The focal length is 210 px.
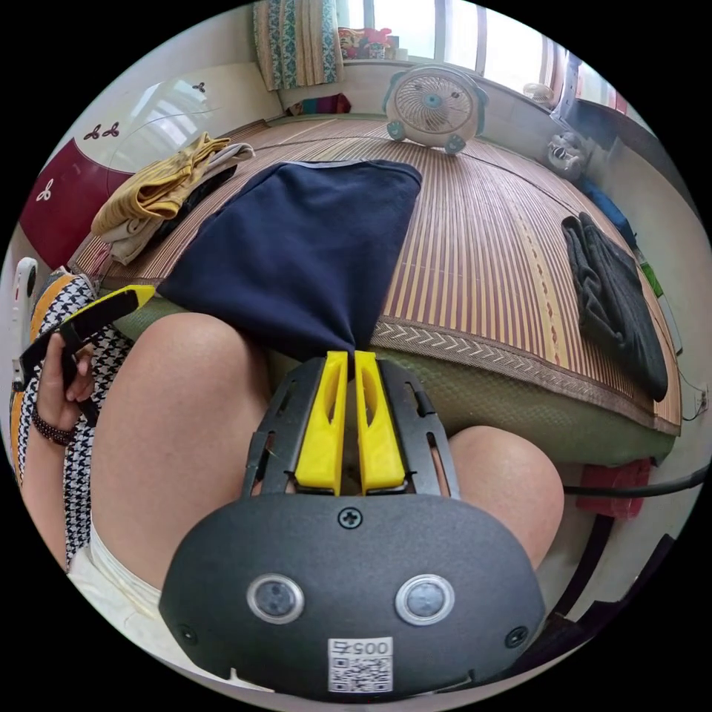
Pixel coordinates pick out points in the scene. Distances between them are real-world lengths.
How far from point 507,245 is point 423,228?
0.485ft

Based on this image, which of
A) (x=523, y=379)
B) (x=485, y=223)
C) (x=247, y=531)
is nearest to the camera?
(x=247, y=531)

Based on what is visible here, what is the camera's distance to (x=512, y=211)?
0.30 m

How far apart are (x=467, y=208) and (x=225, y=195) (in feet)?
1.75

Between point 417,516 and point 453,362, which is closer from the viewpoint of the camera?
point 417,516

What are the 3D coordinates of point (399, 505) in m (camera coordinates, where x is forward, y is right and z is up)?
(0.047, 0.011, -0.039)

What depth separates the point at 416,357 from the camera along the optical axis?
0.21 metres

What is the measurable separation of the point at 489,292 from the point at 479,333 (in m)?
0.07

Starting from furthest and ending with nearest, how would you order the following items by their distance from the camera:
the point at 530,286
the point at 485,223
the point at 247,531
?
the point at 485,223
the point at 530,286
the point at 247,531

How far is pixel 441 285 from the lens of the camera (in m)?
0.23

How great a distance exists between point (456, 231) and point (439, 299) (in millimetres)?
149

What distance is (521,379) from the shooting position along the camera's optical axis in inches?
7.31

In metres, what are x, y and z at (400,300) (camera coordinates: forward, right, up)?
(0.222, 0.046, 0.067)

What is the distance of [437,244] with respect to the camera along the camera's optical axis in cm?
25.2

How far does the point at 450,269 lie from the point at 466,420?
0.600 ft

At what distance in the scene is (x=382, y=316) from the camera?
0.710ft

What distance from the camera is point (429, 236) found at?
257 mm

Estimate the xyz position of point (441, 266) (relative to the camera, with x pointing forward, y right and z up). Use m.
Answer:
(0.238, 0.106, 0.119)

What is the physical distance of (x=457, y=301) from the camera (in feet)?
0.72

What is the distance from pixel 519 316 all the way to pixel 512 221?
25.3 cm

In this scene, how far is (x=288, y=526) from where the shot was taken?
0.04 meters

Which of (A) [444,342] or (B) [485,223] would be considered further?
(B) [485,223]

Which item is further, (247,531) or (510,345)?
(510,345)
